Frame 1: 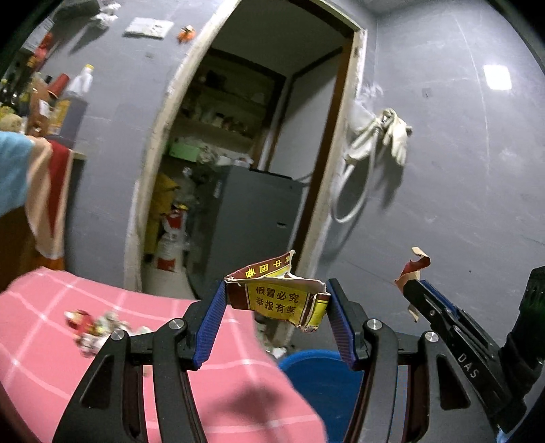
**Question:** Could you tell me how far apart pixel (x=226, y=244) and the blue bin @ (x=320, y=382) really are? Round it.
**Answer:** about 0.82 m

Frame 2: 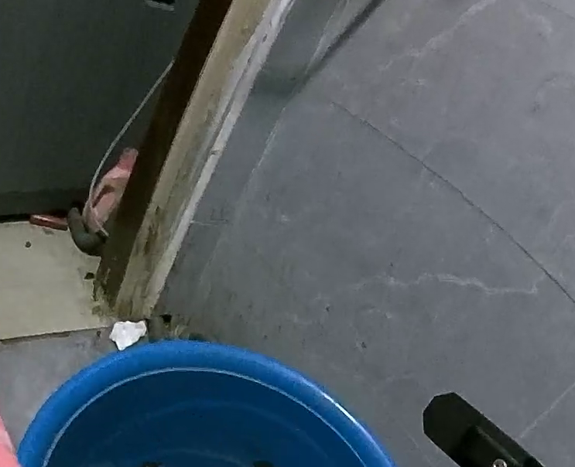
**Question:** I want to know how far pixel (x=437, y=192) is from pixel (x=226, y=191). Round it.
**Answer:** about 0.38 m

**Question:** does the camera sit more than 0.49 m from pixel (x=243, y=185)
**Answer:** yes

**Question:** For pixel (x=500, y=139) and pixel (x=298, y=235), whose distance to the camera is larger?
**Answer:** pixel (x=298, y=235)

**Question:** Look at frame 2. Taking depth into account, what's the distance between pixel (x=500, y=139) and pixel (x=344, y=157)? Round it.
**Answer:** about 0.24 m

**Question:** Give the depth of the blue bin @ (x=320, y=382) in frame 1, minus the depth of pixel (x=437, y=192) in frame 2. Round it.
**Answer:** -0.19 m

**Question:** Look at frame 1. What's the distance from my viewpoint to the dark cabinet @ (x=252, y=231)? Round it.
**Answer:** about 1.15 m

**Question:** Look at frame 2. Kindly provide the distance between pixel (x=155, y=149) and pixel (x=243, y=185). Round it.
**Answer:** about 0.17 m

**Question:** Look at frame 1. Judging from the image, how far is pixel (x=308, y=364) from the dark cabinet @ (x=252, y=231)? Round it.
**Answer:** about 0.82 m

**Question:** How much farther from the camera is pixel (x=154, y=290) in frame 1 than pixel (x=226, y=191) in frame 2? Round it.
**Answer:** 0.30 m

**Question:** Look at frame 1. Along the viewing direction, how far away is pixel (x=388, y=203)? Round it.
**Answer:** about 0.73 m

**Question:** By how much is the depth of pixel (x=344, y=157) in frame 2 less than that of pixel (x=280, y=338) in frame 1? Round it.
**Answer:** 0.26 m

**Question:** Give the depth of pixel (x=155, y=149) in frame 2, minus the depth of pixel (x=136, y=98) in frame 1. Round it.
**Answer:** 0.36 m

